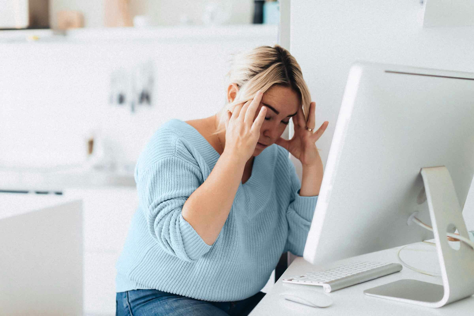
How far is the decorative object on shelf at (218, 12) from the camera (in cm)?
250.2
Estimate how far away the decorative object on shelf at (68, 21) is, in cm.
272.9
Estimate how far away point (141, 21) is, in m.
2.529
